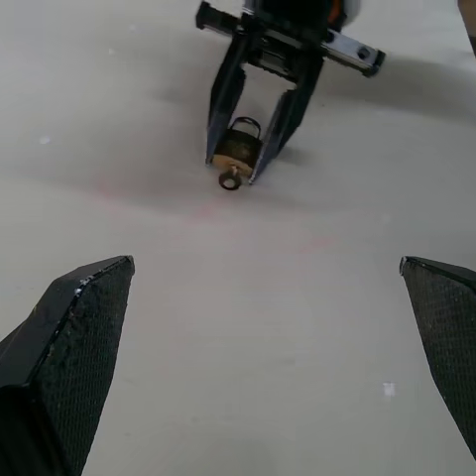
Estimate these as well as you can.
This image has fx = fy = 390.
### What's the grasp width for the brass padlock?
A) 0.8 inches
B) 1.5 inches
A

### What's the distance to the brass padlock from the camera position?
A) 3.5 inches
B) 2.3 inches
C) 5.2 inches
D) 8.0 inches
D

